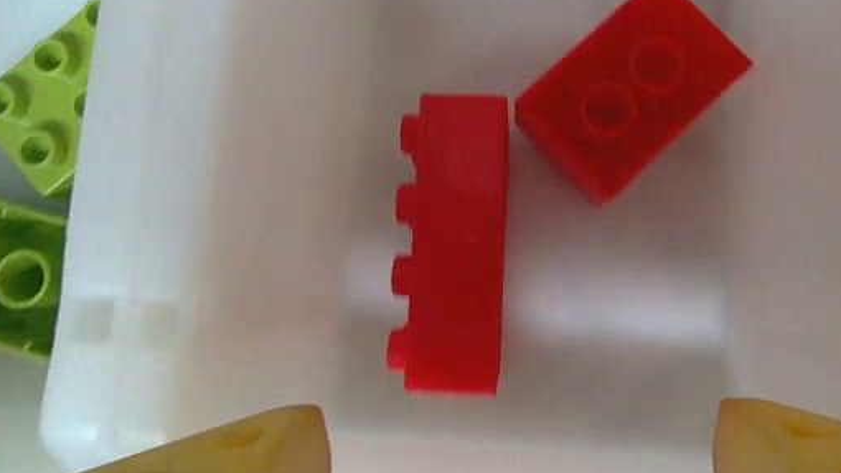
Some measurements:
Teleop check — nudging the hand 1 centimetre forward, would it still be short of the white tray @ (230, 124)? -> Yes.
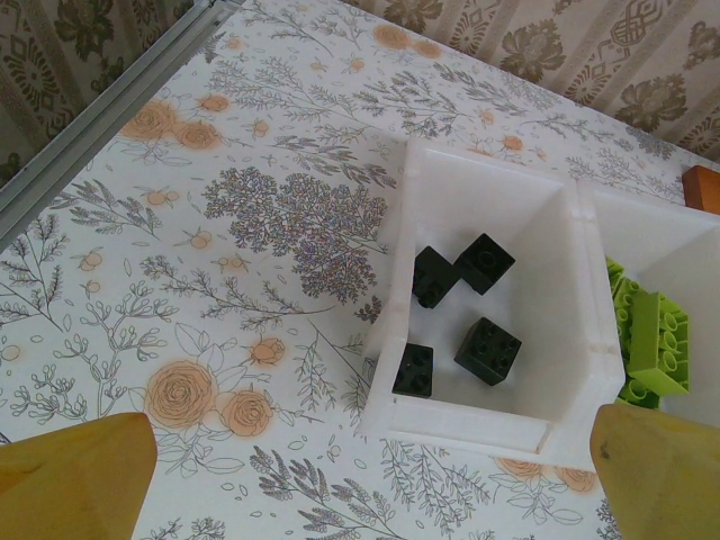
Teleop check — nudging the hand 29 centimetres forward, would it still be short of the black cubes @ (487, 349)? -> No.
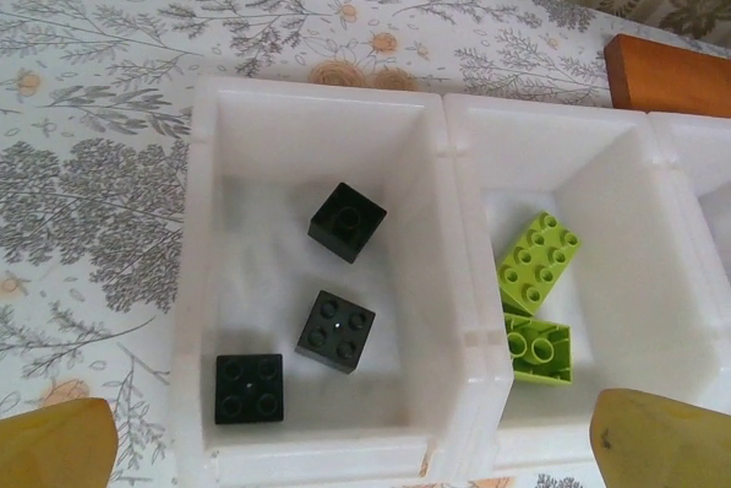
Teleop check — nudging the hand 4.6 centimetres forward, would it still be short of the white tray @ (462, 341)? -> Yes.
